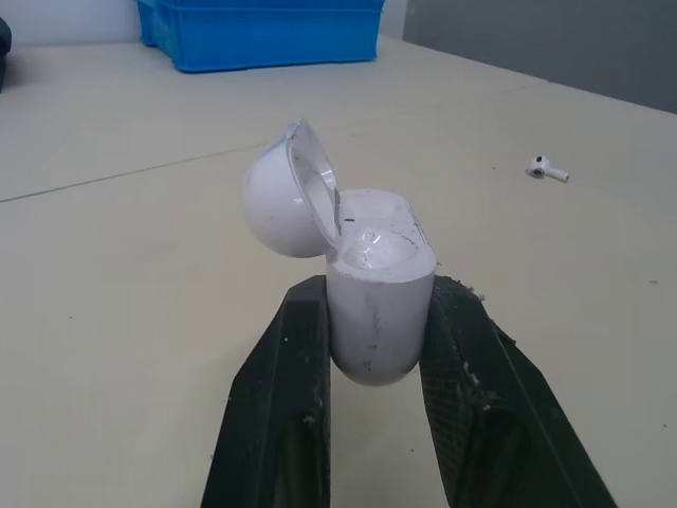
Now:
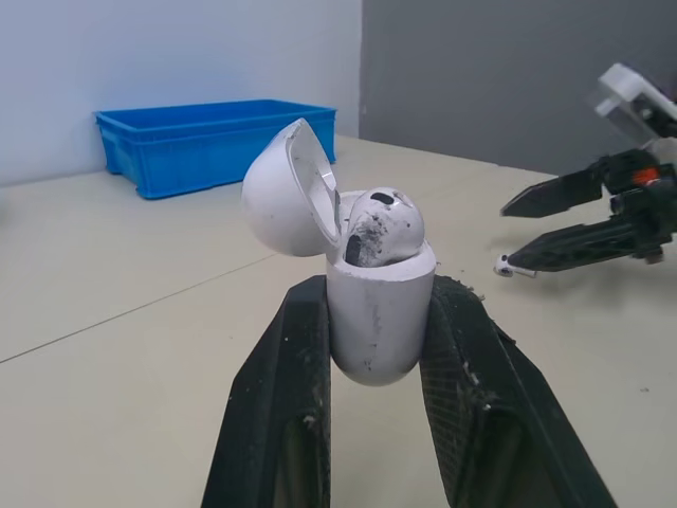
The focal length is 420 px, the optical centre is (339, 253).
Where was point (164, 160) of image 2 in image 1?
[202, 32]
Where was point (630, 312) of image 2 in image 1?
[658, 226]
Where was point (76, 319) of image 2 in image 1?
[117, 169]
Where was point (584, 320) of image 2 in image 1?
[609, 226]
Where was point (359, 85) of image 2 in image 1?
out of view
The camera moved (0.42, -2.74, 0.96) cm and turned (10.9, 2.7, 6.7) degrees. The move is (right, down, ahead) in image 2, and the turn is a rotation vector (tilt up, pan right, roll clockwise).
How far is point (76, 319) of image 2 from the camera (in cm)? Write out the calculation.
Same point in image 1: (117, 169)
Lens distortion: small
With the camera's turn undone = (117, 169) rotated by (-10.9, -2.7, -6.7) degrees = (91, 276)
Parallax in y = 276 - 319 = -43 px
Pixels from centre = 276 - 253 = 23 px
Depth = (focal length * move down - pixels from centre * move ahead) / parallax = (420 * (-2.74) - 23 * 0.96) / (-43) = (-1150.8 - 22.08) / (-43) = -1172.88 / (-43) = 27.3 cm
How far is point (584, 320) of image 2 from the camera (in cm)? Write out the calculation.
Same point in image 1: (609, 226)
Lens distortion: small
With the camera's turn undone = (609, 226) rotated by (-10.9, -2.7, -6.7) degrees = (581, 276)
Parallax in y = 276 - 320 = -44 px
Pixels from centre = 276 - 253 = 23 px
Depth = (focal length * move down - pixels from centre * move ahead) / parallax = (420 * (-2.74) - 23 * 0.96) / (-44) = (-1150.8 - 22.08) / (-44) = -1172.88 / (-44) = 26.7 cm
